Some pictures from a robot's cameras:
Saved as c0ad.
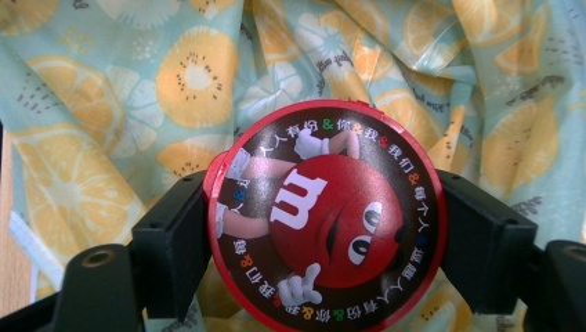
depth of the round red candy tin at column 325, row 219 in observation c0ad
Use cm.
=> 7.0cm
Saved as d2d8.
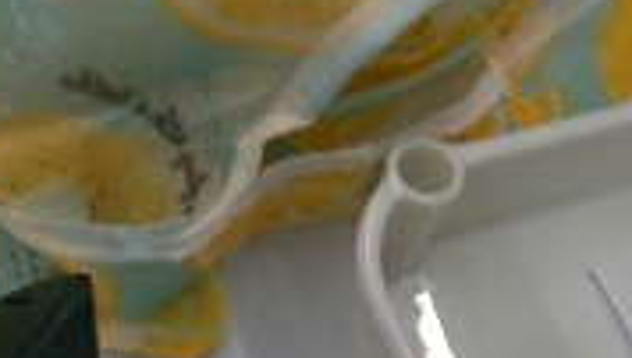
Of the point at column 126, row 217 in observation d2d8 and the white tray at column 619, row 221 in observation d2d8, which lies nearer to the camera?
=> the point at column 126, row 217 in observation d2d8
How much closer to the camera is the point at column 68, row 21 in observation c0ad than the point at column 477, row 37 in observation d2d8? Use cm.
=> 4.9cm
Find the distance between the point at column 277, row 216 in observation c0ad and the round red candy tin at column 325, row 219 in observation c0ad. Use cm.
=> 1.1cm
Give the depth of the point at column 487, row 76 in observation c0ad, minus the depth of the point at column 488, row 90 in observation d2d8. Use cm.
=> -3.4cm
